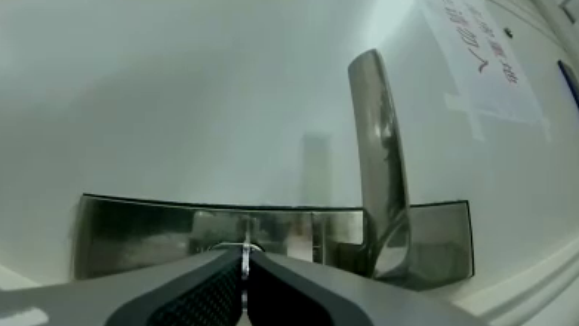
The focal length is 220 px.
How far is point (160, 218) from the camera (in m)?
0.143
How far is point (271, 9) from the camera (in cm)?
23.7
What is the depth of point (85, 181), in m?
0.156
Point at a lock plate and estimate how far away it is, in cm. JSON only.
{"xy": [142, 234], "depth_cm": 13.7}
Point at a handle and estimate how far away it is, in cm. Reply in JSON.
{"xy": [376, 154], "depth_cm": 10.7}
